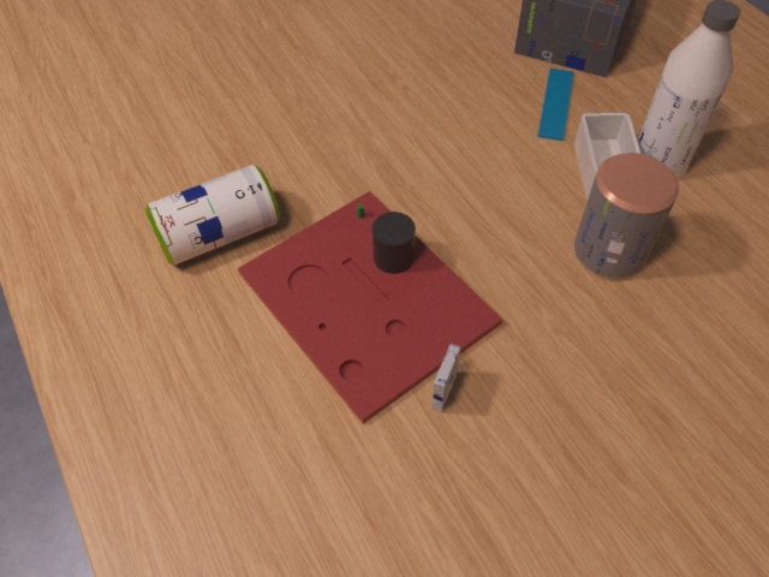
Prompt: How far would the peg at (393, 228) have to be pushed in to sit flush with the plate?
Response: About 1.8 inches

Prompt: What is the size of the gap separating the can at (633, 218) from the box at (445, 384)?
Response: About 7.2 inches

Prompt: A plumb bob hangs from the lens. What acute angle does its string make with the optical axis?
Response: About 35 deg

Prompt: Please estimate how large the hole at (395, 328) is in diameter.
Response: About 0.8 inches

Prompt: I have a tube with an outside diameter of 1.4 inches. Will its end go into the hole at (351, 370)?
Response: No

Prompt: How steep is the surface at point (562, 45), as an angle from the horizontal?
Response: About 90 deg

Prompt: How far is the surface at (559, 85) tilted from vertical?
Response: About 90 deg

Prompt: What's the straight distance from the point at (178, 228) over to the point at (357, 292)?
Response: About 7.3 inches

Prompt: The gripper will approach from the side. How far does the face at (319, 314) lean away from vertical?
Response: About 90 deg

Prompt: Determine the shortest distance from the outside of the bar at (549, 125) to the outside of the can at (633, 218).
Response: About 5.0 inches

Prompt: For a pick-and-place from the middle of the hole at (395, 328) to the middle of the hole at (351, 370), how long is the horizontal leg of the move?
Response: About 2.4 inches

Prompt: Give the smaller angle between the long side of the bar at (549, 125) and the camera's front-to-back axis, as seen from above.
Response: About 15 deg

